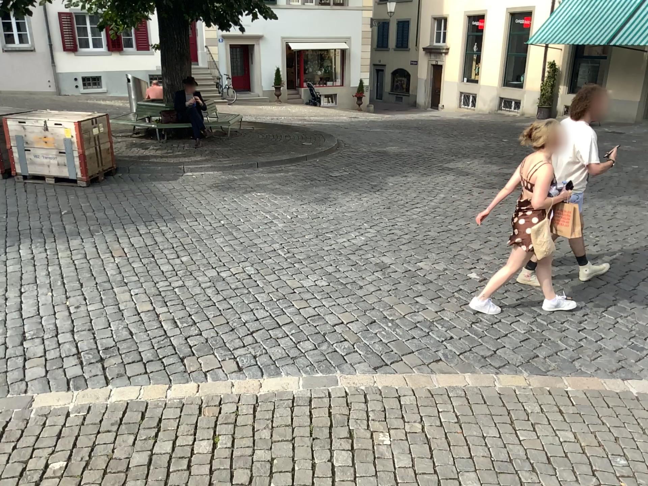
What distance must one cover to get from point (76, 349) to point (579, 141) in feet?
14.4

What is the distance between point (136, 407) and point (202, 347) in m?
0.77

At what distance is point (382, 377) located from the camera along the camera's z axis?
12.3 feet

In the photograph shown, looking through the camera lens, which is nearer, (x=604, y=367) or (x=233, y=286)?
(x=604, y=367)

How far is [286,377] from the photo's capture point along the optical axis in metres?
3.73

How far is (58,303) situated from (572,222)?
4305 millimetres

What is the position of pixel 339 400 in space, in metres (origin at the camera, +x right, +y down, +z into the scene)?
(0.13, 1.01, 3.48)

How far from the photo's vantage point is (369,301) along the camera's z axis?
477 centimetres

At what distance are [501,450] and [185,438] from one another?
1.80 metres

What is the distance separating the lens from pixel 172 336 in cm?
415

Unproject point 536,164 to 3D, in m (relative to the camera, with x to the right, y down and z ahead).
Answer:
(1.69, -0.61, 4.16)

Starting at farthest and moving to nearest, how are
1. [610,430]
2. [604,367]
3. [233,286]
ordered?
[233,286]
[604,367]
[610,430]

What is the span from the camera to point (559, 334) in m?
4.28

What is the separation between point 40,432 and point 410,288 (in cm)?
317

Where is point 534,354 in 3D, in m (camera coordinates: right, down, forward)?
(1.62, 0.84, 4.05)

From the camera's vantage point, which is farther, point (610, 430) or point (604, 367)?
point (604, 367)

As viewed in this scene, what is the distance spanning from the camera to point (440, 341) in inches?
165

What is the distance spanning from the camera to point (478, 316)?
455 cm

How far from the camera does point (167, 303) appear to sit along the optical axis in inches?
182

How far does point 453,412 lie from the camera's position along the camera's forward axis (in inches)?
133

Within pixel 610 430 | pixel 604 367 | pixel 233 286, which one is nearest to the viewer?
pixel 610 430

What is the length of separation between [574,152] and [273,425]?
3386 mm
